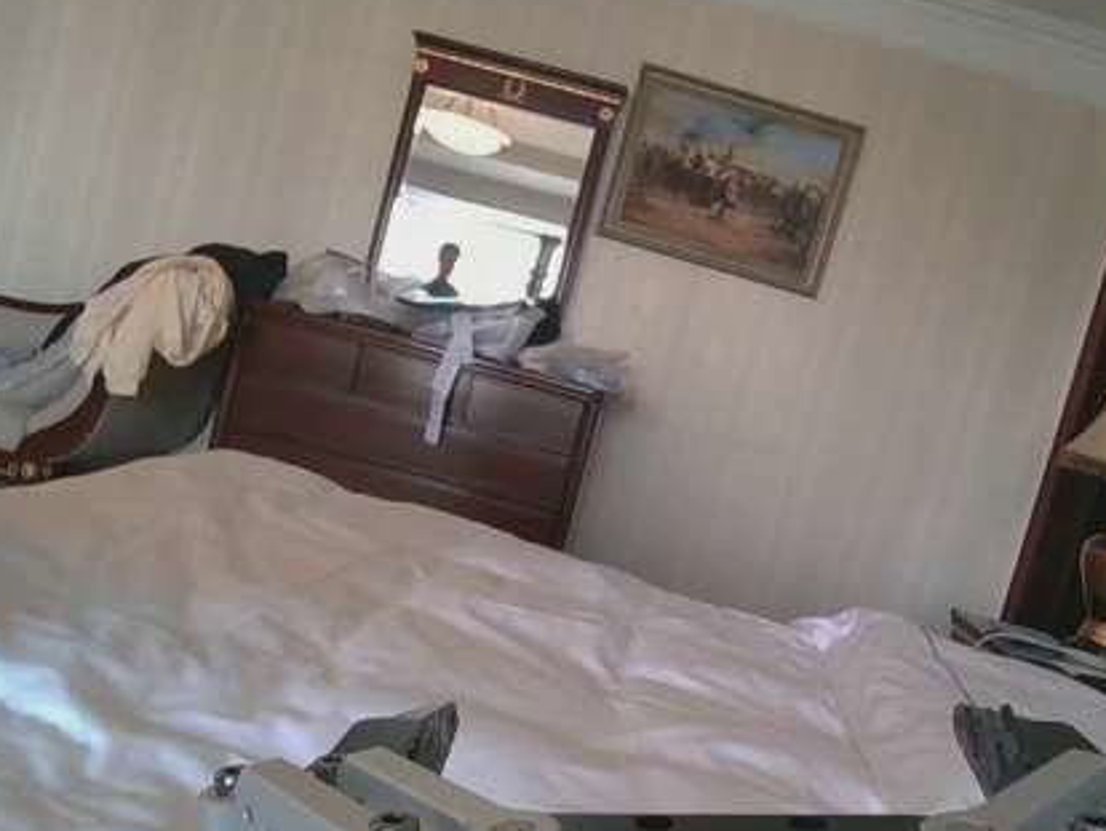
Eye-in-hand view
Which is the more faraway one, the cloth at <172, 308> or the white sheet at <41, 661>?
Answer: the cloth
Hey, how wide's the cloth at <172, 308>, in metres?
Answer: 0.292 metres
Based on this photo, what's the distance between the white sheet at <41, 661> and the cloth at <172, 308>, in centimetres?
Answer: 247.0 centimetres
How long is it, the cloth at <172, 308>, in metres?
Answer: 0.484 metres
